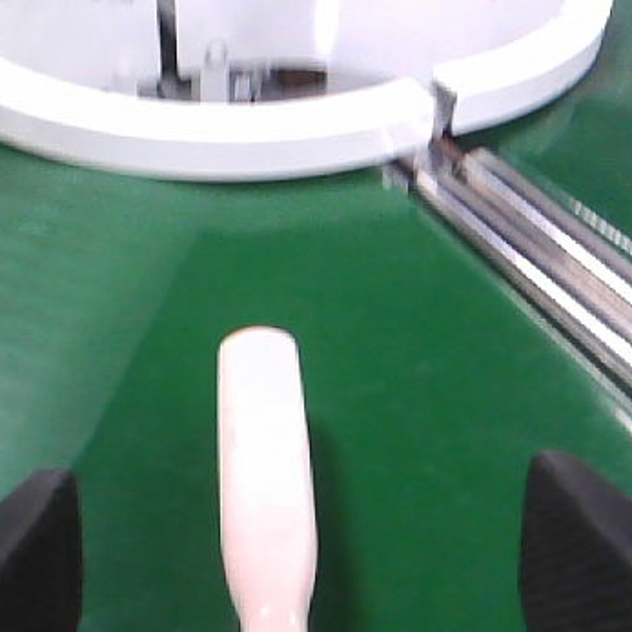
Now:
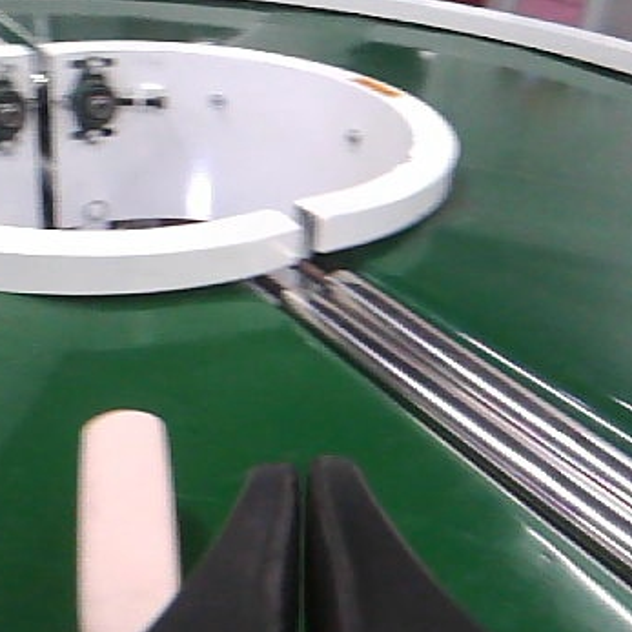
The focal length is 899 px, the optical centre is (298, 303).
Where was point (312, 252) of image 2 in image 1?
[449, 131]
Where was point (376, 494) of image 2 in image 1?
[508, 414]
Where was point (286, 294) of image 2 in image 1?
[419, 177]
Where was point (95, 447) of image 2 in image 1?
[231, 368]
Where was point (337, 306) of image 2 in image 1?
[473, 193]
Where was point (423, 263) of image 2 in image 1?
[567, 142]
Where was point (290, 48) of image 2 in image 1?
out of view
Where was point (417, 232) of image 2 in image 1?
[563, 102]
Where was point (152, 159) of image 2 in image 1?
out of view
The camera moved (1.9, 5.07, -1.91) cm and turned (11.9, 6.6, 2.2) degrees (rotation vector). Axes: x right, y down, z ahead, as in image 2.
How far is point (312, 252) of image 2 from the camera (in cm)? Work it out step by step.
Same point in image 1: (449, 131)
Lens distortion: small
Corrected for the turn = (449, 131) rotated by (-11.9, -6.6, -2.2) degrees = (339, 317)
Disparity in y = 317 - 252 = 65 px
Pixels from centre = 317 - 303 = 14 px
Depth = (focal length * move down - pixels from centre * move ahead) / disparity = (899 * 5.07 - 14 * (-1.91)) / 65 = (4557.93 - (-26.74)) / 65 = 4584.67 / 65 = 70.5 cm
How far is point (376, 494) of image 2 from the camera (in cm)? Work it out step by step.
Same point in image 1: (508, 414)
Lens distortion: small
Corrected for the turn = (508, 414) rotated by (-11.9, -6.6, -2.2) degrees = (416, 601)
Disparity in y = 601 - 494 = 107 px
Pixels from centre = 601 - 303 = 298 px
Depth = (focal length * move down - pixels from centre * move ahead) / disparity = (899 * 5.07 - 298 * (-1.91)) / 107 = (4557.93 - (-569.18)) / 107 = 5127.11 / 107 = 47.9 cm
